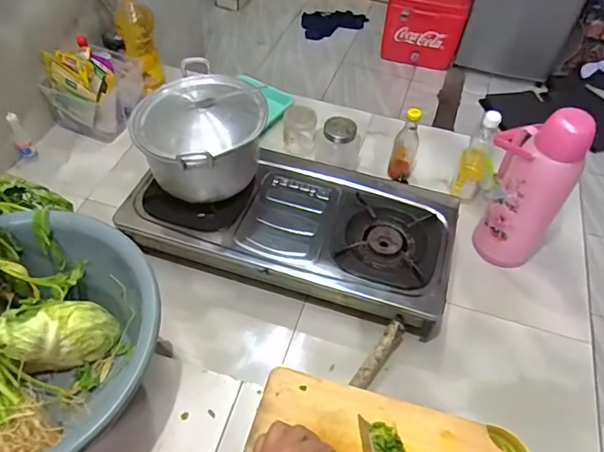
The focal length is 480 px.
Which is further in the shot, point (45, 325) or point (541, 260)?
point (541, 260)

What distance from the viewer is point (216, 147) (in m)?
0.95

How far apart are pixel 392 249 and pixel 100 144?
83.4 centimetres

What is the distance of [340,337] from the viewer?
99.5 cm

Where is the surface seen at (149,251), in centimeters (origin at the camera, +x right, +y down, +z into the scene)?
(-32.4, 5.4, 102.7)

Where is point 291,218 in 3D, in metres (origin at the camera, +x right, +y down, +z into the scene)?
(-0.022, -0.015, 1.031)

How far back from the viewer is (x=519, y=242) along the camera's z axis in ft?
3.44

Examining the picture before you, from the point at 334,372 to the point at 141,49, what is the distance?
101.5 cm

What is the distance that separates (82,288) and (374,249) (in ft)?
1.88

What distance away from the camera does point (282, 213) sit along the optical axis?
104.0 cm

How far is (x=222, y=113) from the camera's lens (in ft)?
3.11

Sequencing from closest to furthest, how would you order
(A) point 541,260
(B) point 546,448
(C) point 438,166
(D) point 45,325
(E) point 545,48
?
(D) point 45,325
(B) point 546,448
(A) point 541,260
(C) point 438,166
(E) point 545,48

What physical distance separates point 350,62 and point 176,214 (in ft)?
6.32

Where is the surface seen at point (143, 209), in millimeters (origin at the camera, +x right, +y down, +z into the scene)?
(-344, -35, 1048)

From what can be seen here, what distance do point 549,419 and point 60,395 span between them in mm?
835

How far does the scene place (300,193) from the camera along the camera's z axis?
107.7cm

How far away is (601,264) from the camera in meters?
1.83

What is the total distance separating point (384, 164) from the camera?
1323mm

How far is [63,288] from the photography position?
602mm

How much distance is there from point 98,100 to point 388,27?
6.025 ft

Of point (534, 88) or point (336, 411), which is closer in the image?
point (336, 411)

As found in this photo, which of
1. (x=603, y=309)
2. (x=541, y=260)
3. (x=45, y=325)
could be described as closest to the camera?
(x=45, y=325)

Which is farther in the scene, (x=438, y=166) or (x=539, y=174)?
(x=438, y=166)
